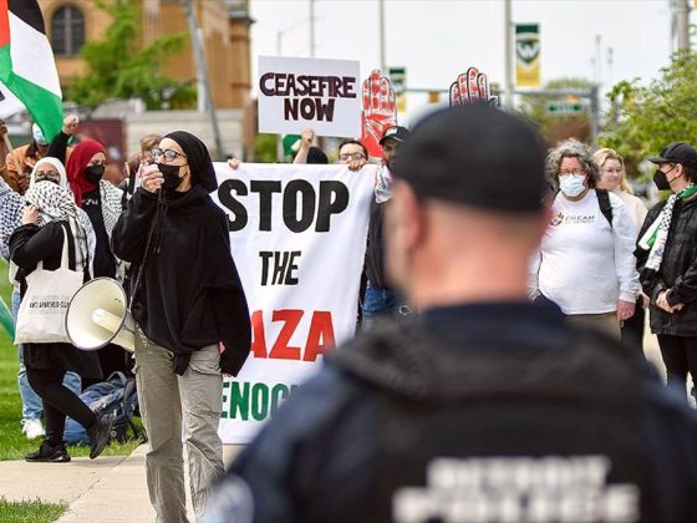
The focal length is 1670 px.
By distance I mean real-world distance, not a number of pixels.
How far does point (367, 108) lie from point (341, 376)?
1119 centimetres

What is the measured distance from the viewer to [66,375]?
1158cm

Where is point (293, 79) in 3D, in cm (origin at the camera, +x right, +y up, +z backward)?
(-40, 132, -1207)

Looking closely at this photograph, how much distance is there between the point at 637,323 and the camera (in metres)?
12.0

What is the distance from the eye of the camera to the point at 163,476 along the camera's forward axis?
7514 mm

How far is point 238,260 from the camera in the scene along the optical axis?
1044cm

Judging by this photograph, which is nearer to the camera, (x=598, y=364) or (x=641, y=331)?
(x=598, y=364)

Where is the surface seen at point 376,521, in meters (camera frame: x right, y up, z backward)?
(0.04, -0.36, -2.30)

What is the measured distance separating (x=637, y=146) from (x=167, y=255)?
16043mm

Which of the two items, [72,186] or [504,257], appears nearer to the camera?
[504,257]

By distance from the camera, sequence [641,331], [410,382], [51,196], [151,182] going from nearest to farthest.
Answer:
[410,382] → [151,182] → [51,196] → [641,331]

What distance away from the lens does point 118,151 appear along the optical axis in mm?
62308

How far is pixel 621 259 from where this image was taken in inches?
399

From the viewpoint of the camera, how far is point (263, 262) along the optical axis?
1046cm

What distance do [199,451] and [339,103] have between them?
5.19 metres

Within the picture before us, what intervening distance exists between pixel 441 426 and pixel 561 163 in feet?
25.5

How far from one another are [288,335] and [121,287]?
2.37 meters

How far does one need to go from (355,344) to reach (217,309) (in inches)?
202

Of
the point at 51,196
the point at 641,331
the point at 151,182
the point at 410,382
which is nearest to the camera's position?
the point at 410,382

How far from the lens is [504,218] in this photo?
2.39 meters

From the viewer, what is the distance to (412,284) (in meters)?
2.47

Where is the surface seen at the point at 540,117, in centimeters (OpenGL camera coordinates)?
(850, 636, -7392)

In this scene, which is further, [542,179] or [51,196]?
[51,196]
